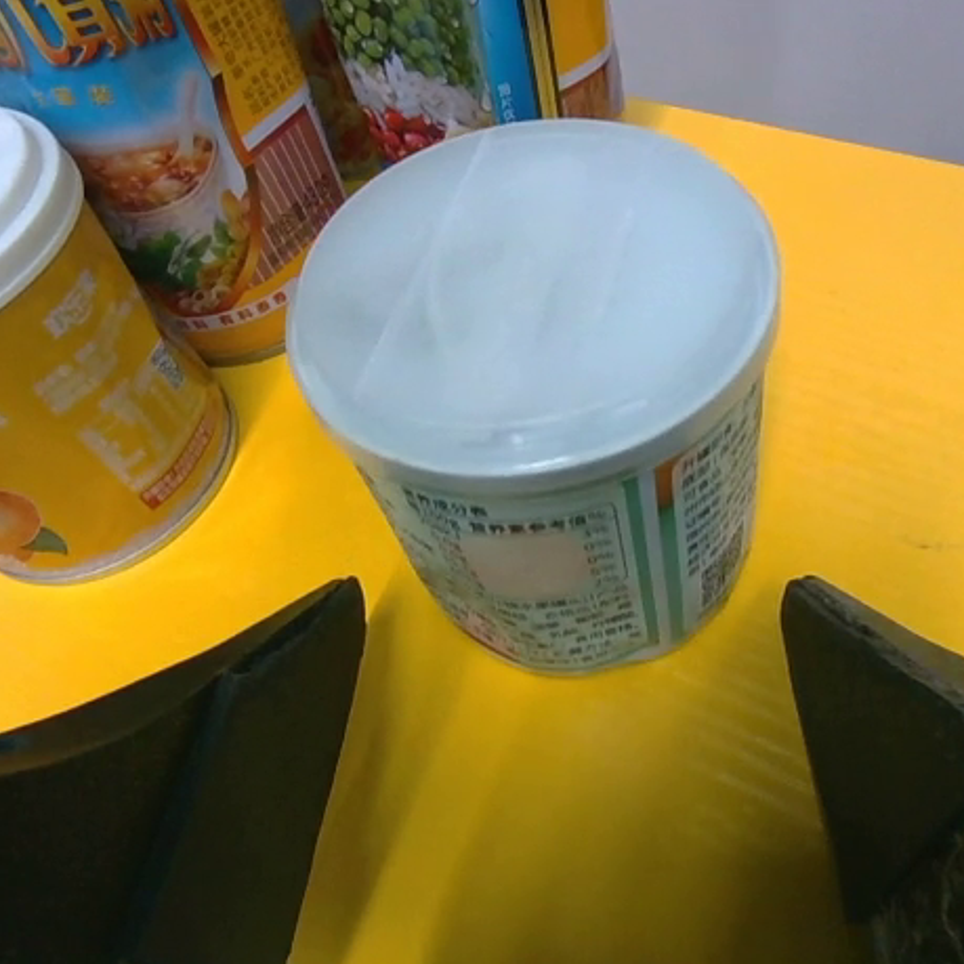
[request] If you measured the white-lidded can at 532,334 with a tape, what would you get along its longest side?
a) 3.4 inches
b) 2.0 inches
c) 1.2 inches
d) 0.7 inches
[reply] a
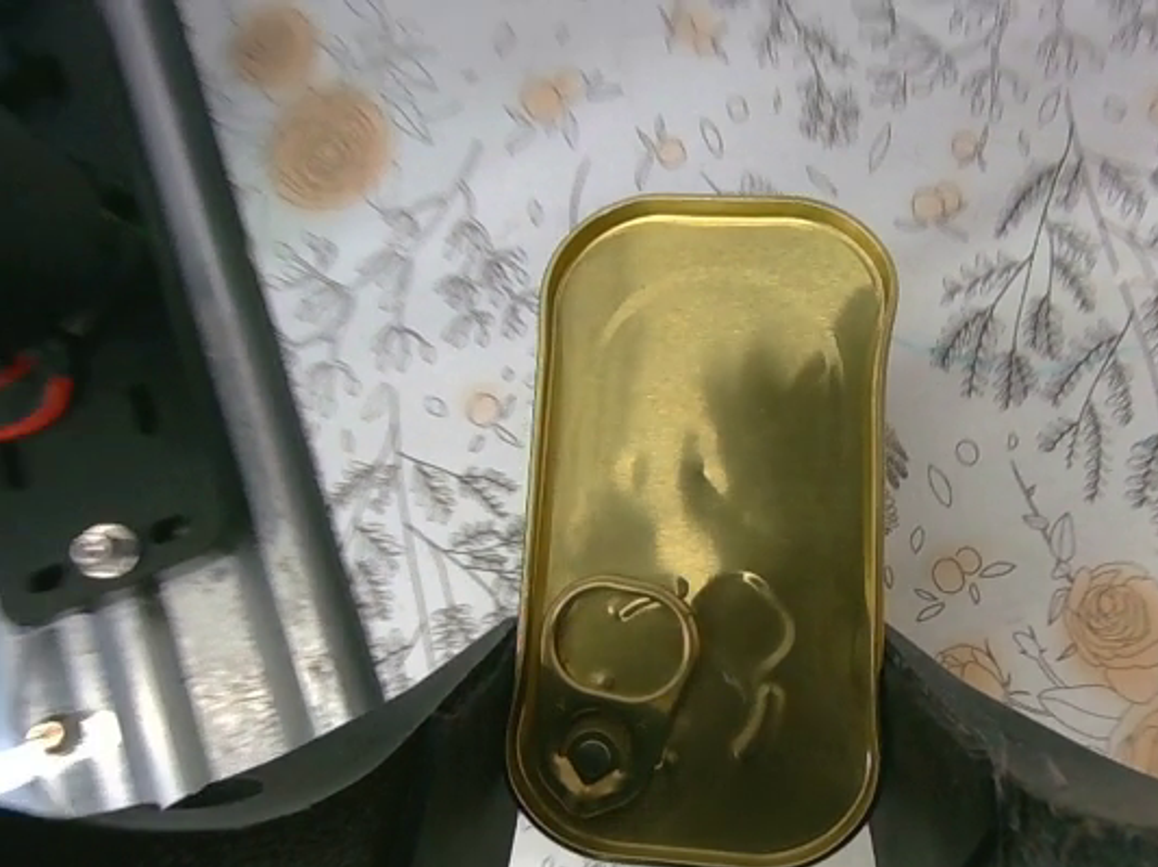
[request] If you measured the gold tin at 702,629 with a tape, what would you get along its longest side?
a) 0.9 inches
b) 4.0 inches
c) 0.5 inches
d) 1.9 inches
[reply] b
